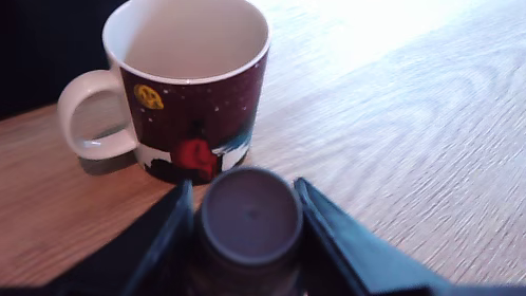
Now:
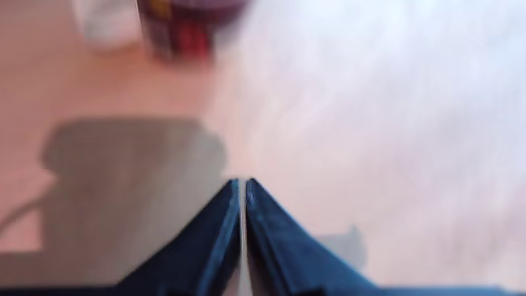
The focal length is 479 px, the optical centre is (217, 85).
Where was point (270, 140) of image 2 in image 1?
hidden
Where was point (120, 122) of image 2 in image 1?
hidden
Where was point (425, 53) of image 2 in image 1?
[467, 159]
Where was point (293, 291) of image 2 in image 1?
on the gripper
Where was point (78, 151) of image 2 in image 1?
out of view
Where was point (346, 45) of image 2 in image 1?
[375, 158]
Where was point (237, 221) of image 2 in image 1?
on the gripper
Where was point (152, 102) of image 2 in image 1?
hidden
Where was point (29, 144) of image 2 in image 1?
hidden
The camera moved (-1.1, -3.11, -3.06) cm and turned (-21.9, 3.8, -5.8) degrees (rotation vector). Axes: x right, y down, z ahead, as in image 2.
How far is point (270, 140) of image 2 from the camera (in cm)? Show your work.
Match in image 1: hidden, so can't triangulate
Depth by eye ≈ 27.0 cm
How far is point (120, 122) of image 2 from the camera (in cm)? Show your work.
Match in image 1: hidden, so can't triangulate
Depth by eye ≈ 26.3 cm
